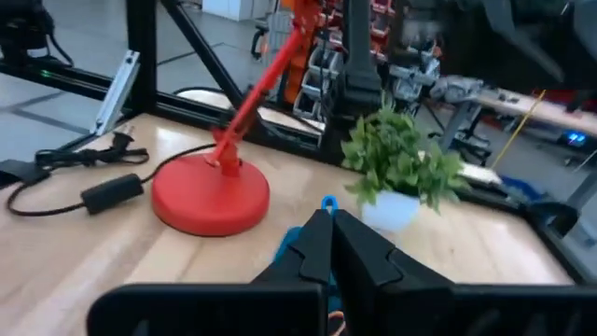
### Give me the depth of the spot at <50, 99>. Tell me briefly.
211.7 centimeters or so.

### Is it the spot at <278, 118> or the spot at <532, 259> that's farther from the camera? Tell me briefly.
It's the spot at <278, 118>.

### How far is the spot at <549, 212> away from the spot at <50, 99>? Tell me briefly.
About 278.5 centimeters.

